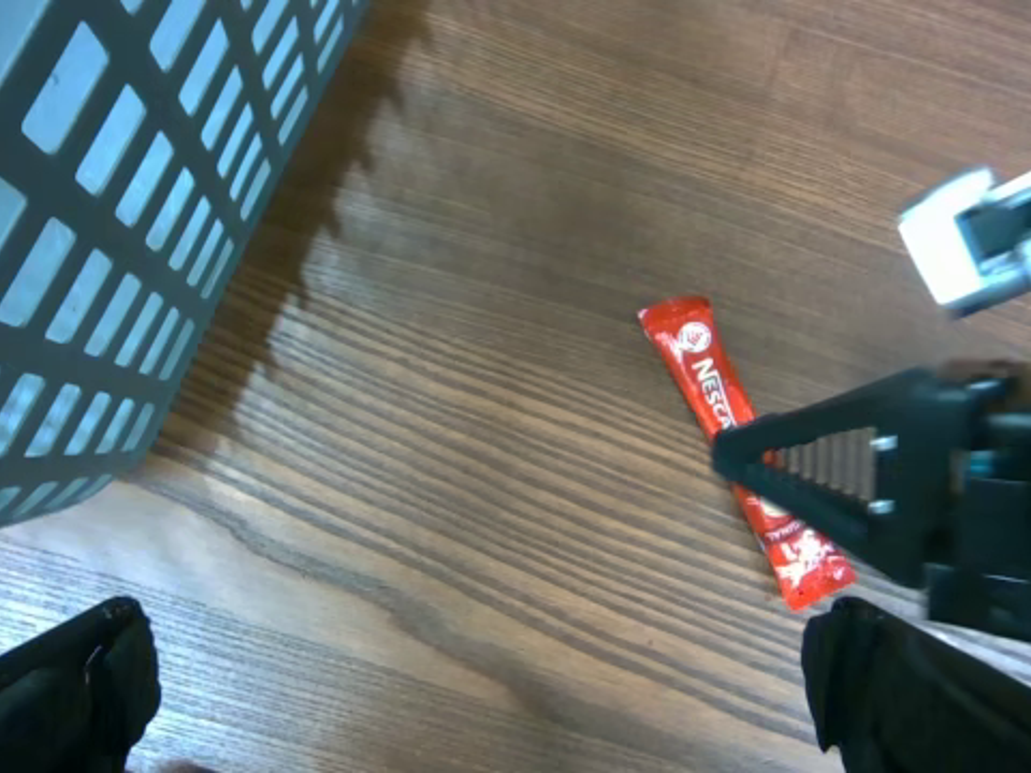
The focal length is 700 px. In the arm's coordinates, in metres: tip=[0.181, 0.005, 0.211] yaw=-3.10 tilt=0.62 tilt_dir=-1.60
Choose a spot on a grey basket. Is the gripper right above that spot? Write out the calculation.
Grey basket: at (48, 138)
Going straight down, the gripper lands at: (464, 540)
Error right in the image ~ -0.093 m
Error up in the image ~ 0.094 m
Image right, in the arm's axes = (cos(yaw), sin(yaw)) = (cos(-3.10), sin(-3.10)) = (-0.999, -0.042)
Image up, in the arm's axes = (-sin(yaw), cos(yaw)) = (0.042, -0.999)
Move = error right * image right + error up * image up = -0.093 * (-0.999, -0.042) + 0.094 * (0.042, -0.999) = (0.097, -0.090) m
Target = tip + move = (0.181, 0.005) + (0.097, -0.090) = (0.278, -0.085) m
Distance to move = sqrt(0.097**2 + (-0.090)**2) = 0.132 m
Lined up (within 0.02 m)? 0.132 >= 0.02, so no
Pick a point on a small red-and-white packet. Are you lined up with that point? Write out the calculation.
Small red-and-white packet: at (812, 567)
Going straight down, the gripper lands at: (464, 540)
Error right in the image ~ 0.158 m
Error up in the image ~ -0.011 m
Image right, in the arm's axes = (cos(yaw), sin(yaw)) = (cos(-3.10), sin(-3.10)) = (-0.999, -0.042)
Image up, in the arm's axes = (-sin(yaw), cos(yaw)) = (0.042, -0.999)
Move = error right * image right + error up * image up = 0.158 * (-0.999, -0.042) + (-0.011) * (0.042, -0.999) = (-0.158, 0.004) m
Target = tip + move = (0.181, 0.005) + (-0.158, 0.004) = (0.023, 0.009) m
Distance to move = sqrt((-0.158)**2 + 0.004**2) = 0.158 m
Lined up (within 0.02 m)? 0.158 >= 0.02, so no
